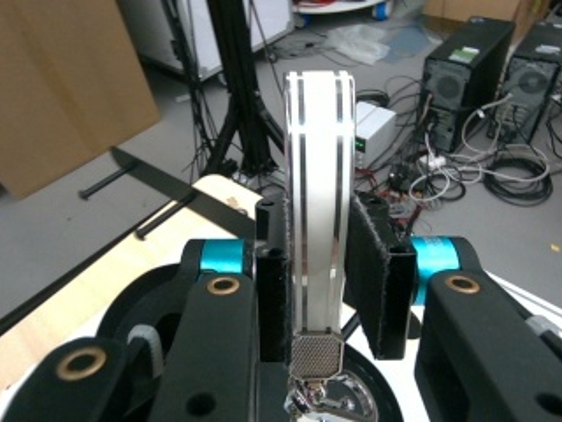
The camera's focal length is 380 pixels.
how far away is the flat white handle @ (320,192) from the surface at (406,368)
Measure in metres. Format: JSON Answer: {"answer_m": 0.29}
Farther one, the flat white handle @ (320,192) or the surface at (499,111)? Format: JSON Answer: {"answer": "surface at (499,111)"}
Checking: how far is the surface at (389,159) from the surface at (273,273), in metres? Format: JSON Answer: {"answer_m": 1.47}
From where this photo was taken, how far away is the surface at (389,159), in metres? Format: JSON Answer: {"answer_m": 1.47}
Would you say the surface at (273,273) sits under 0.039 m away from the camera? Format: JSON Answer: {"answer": false}
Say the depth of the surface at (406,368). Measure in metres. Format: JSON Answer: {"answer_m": 0.33}
